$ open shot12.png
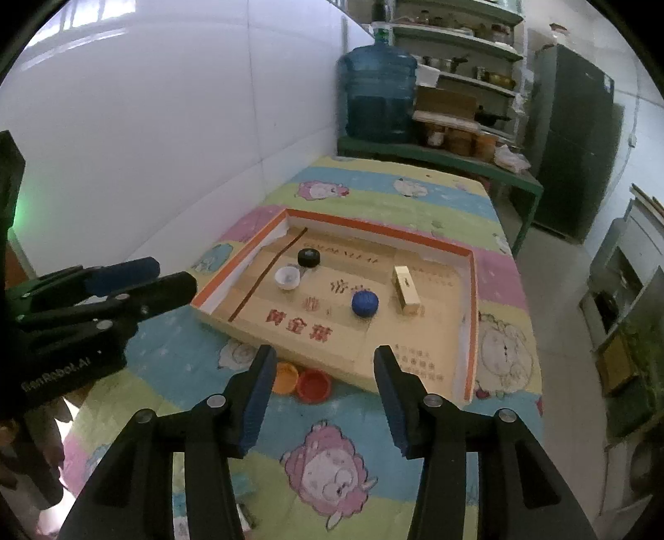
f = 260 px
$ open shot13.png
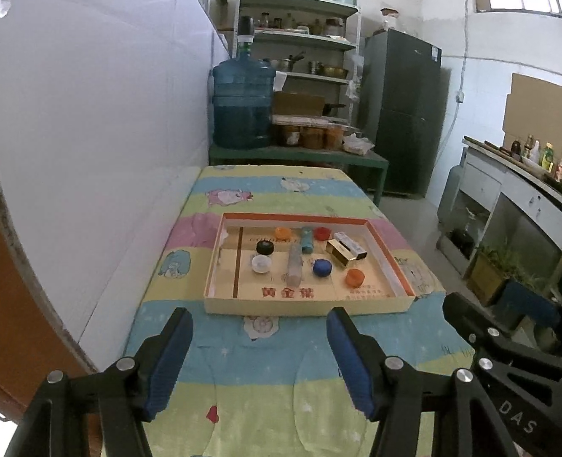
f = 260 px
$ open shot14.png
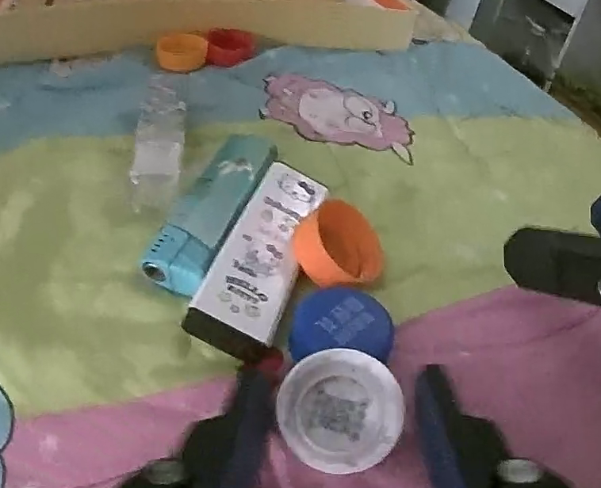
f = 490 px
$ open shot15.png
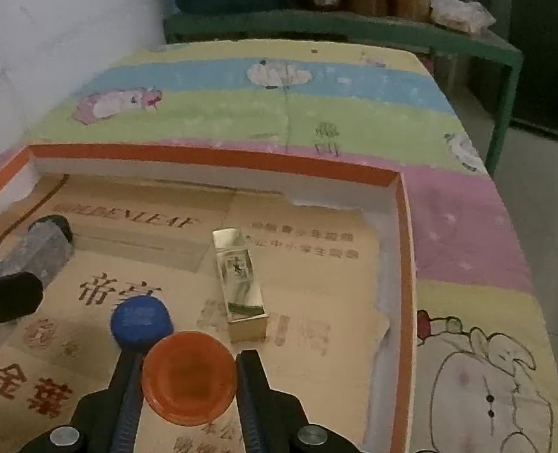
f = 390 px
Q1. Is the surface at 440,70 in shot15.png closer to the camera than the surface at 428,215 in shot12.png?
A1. No

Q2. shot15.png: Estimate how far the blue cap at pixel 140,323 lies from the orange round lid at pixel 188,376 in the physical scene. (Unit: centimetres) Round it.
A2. 7cm

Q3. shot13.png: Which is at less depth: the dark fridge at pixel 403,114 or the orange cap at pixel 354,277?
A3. The orange cap

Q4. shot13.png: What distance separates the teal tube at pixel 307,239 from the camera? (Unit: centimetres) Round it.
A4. 47cm

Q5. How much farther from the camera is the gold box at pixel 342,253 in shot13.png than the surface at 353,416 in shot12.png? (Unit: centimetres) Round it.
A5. 23cm

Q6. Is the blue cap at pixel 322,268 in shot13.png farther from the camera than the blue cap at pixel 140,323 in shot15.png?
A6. Yes

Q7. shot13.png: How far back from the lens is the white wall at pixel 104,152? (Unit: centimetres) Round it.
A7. 22cm

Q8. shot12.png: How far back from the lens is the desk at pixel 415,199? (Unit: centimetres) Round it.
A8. 51cm

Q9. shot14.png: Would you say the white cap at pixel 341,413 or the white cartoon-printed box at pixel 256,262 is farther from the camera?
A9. The white cartoon-printed box

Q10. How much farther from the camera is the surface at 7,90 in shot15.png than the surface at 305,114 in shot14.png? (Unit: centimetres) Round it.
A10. 11cm

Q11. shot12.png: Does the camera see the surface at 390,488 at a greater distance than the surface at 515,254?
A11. No

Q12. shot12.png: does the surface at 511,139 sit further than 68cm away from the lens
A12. Yes

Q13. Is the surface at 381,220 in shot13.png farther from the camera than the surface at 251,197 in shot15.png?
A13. Yes

